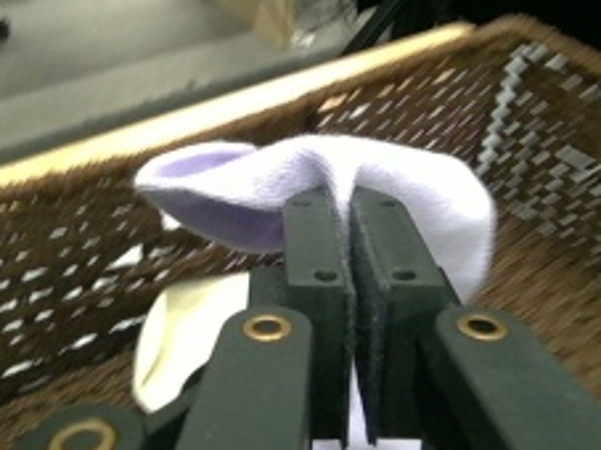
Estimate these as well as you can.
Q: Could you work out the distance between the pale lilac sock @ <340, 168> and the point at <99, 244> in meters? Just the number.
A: 0.169
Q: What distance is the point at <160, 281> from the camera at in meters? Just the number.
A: 0.283
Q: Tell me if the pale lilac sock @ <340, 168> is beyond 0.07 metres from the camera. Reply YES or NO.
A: YES.
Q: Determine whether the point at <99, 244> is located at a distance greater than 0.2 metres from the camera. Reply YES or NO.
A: YES.
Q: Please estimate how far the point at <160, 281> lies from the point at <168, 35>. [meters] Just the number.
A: 1.666
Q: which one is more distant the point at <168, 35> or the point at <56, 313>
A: point at <168, 35>
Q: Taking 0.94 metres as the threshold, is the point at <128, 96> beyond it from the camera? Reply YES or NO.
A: YES.
